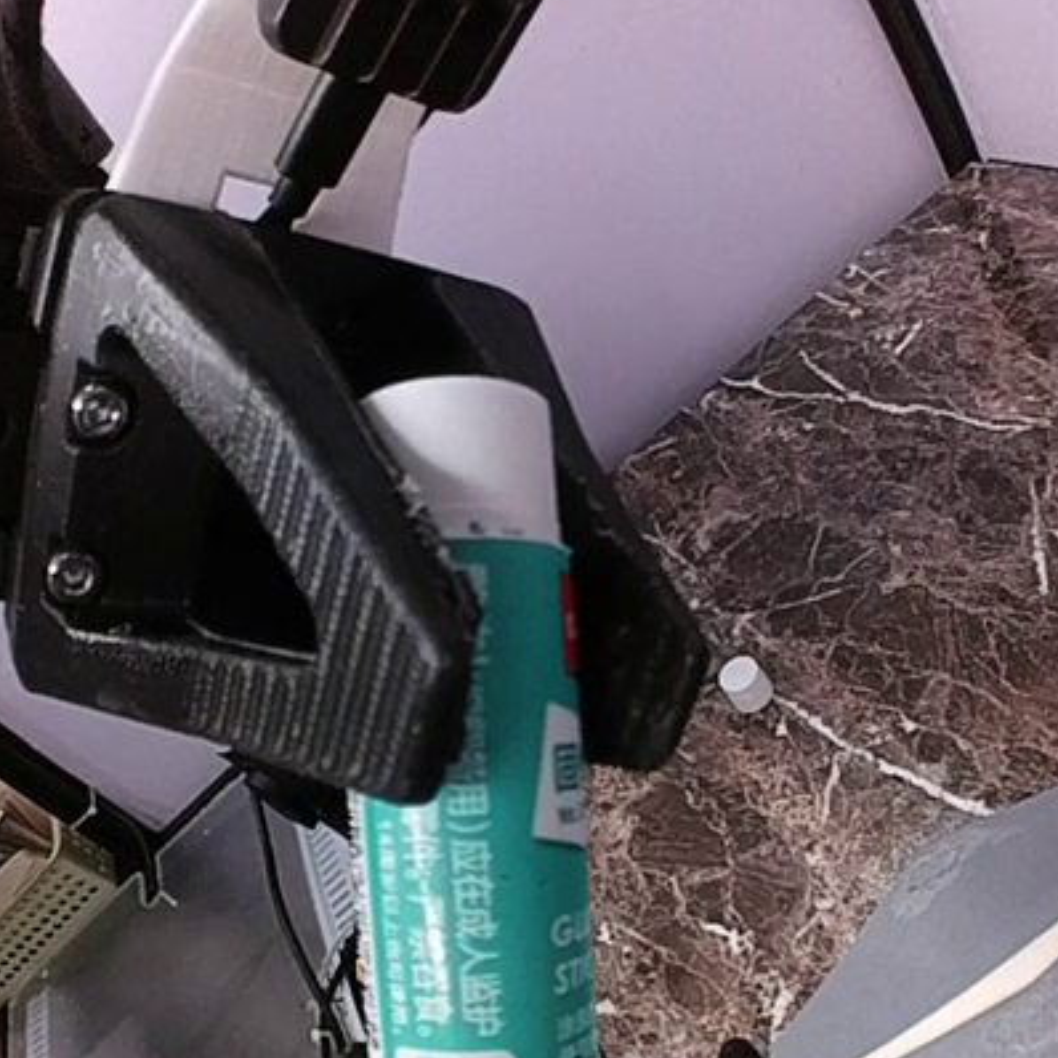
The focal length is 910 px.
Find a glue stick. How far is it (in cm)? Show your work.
Location: (485, 881)
Edge pixels: (359, 811), (584, 799)
Size in the image = sqrt((584 - 359)^2 + (811 - 799)^2) = 225 px
Real size ≈ 2.0 cm
Depth = focal length * real size / size in the image = 910 * 2.0 / 225 = 8.1 cm
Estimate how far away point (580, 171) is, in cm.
64.3
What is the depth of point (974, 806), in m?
0.38
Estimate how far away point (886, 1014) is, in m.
0.34
